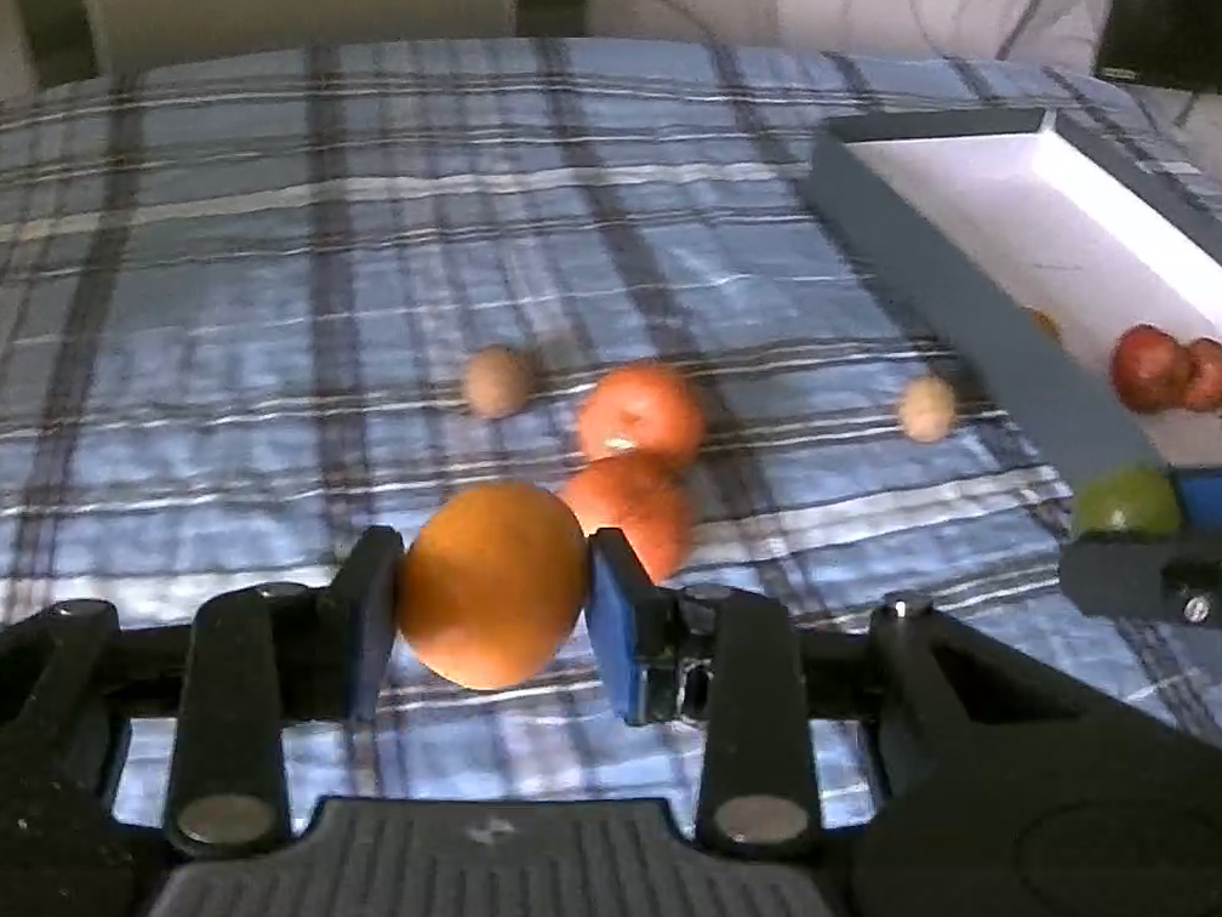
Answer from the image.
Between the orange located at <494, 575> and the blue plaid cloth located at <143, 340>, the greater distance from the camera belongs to the blue plaid cloth.
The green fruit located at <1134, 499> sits 15.9 cm from the camera.
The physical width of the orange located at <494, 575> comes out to 2.8 cm.
